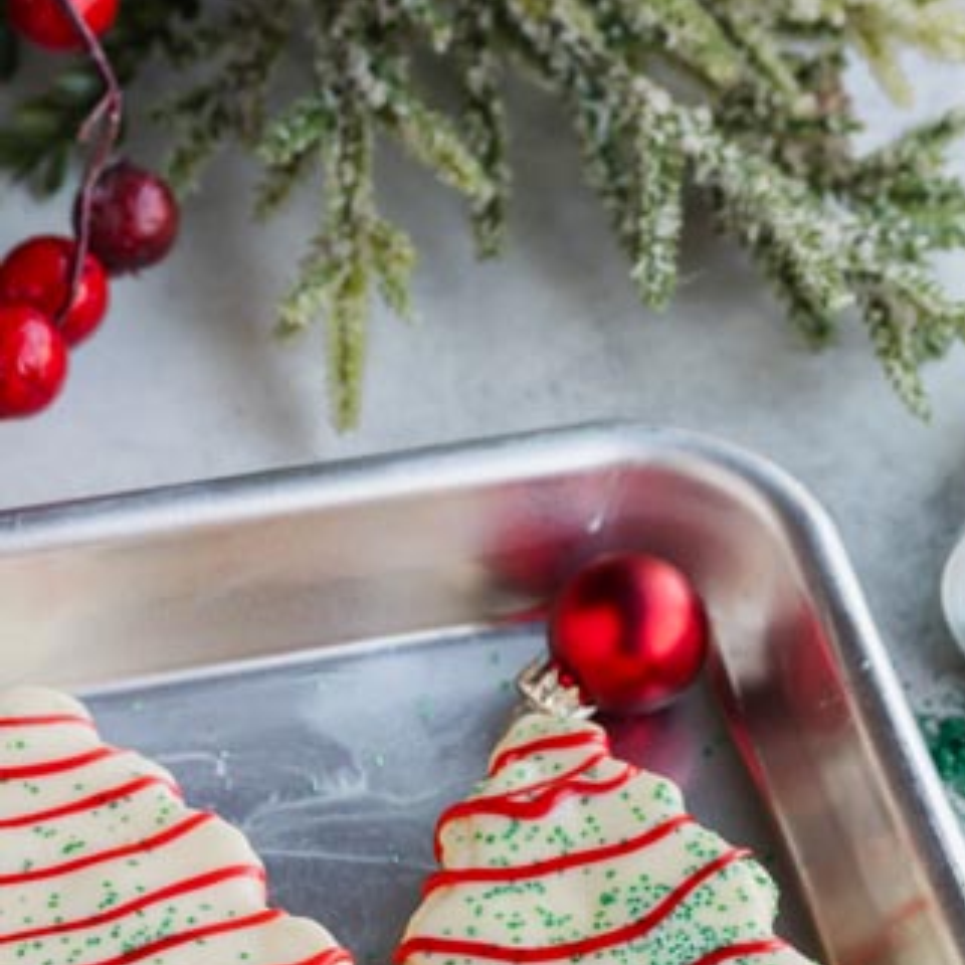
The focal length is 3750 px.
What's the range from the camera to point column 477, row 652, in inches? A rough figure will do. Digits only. 24
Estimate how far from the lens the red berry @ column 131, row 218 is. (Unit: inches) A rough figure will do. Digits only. 24
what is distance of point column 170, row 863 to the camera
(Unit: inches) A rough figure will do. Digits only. 21
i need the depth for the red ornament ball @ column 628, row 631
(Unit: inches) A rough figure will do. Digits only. 23
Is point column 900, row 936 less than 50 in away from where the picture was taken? yes
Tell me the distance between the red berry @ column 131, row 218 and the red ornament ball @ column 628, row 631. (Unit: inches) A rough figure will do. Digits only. 4
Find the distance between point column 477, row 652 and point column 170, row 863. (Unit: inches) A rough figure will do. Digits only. 3
